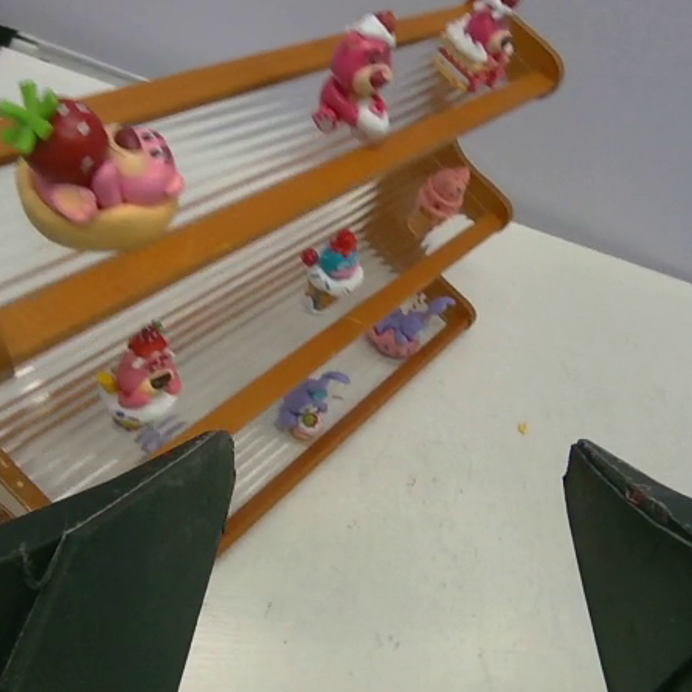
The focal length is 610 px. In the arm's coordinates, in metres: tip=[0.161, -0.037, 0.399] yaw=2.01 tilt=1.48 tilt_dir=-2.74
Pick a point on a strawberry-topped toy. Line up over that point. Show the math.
Strawberry-topped toy: at (98, 185)
Where the gripper would land: (181, 664)
Error right in the picture ≈ -0.100 m
Error up in the picture ≈ 0.120 m
Picture right, in the arm's axes = (cos(yaw), sin(yaw)) = (cos(2.01), sin(2.01)) = (-0.425, 0.905)
Picture up, in the arm's axes = (-sin(yaw), cos(yaw)) = (-0.905, -0.425)
Move = error right * picture right + error up * picture up = -0.100 * (-0.425, 0.905) + 0.120 * (-0.905, -0.425) = (-0.066, -0.142) m
Goal = tip + move = (0.161, -0.037) + (-0.066, -0.142) = (0.095, -0.179) m
Distance to move = sqrt((-0.066)^2 + (-0.142)^2) = 0.157 m
Already lined up (within 0.02 m)? 0.157 >= 0.02, so no
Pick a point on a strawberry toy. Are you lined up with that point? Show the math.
Strawberry toy: at (56, 132)
Where the gripper would land: (181, 664)
Error right in the picture ≈ -0.114 m
Error up in the picture ≈ 0.120 m
Picture right, in the arm's axes = (cos(yaw), sin(yaw)) = (cos(2.01), sin(2.01)) = (-0.425, 0.905)
Picture up, in the arm's axes = (-sin(yaw), cos(yaw)) = (-0.905, -0.425)
Move = error right * picture right + error up * picture up = -0.114 * (-0.425, 0.905) + 0.120 * (-0.905, -0.425) = (-0.060, -0.154) m
Goal = tip + move = (0.161, -0.037) + (-0.060, -0.154) = (0.101, -0.191) m
Distance to move = sqrt((-0.060)^2 + (-0.154)^2) = 0.165 m
Lined up (within 0.02 m)? 0.165 >= 0.02, so no
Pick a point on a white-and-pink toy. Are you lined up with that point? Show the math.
White-and-pink toy: at (352, 101)
Where the gripper would land: (181, 664)
Error right in the picture ≈ -0.003 m
Error up in the picture ≈ 0.253 m
Picture right, in the arm's axes = (cos(yaw), sin(yaw)) = (cos(2.01), sin(2.01)) = (-0.425, 0.905)
Picture up, in the arm's axes = (-sin(yaw), cos(yaw)) = (-0.905, -0.425)
Move = error right * picture right + error up * picture up = -0.003 * (-0.425, 0.905) + 0.253 * (-0.905, -0.425) = (-0.228, -0.110) m
Goal = tip + move = (0.161, -0.037) + (-0.228, -0.110) = (-0.067, -0.147) m
Distance to move = sqrt((-0.228)^2 + (-0.110)^2) = 0.253 m
Lined up (within 0.02 m)? 0.253 >= 0.02, so no
